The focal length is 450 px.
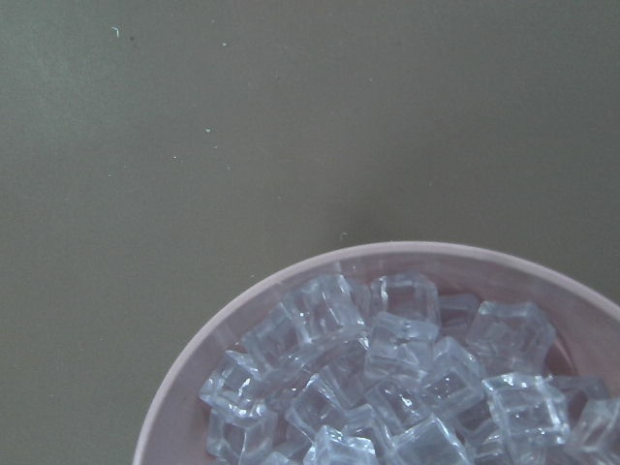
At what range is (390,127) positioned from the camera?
24.1 centimetres

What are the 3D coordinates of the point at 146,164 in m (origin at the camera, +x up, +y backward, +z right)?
(0.042, -0.268, -0.097)

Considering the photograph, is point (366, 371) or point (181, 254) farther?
point (181, 254)

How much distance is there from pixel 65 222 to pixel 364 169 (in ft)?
0.61

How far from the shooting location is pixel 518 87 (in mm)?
228

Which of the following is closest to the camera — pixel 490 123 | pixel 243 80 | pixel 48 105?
pixel 490 123

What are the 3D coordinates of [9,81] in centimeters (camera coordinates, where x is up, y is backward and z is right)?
(9.8, -28.6, -19.3)

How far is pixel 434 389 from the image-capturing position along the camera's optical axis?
181 millimetres

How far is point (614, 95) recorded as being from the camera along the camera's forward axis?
0.22 m

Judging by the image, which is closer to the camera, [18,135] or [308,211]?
[308,211]

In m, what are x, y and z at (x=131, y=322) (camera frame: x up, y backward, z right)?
(-0.052, -0.270, -0.107)

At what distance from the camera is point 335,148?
0.25 meters

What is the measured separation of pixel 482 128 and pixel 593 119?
0.171ft

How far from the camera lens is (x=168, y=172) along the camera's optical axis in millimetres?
265

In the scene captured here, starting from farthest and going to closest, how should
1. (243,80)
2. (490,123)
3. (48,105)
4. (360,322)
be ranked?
(48,105) > (243,80) > (490,123) > (360,322)

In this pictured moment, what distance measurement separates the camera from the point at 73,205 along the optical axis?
0.910 ft

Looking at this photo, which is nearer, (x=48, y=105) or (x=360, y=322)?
(x=360, y=322)

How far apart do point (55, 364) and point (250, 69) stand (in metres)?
0.22

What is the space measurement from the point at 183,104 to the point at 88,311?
138 millimetres

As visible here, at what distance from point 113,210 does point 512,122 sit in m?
0.23

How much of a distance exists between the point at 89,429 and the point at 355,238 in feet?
0.66

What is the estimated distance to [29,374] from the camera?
0.28m

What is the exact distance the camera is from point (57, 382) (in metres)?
0.28
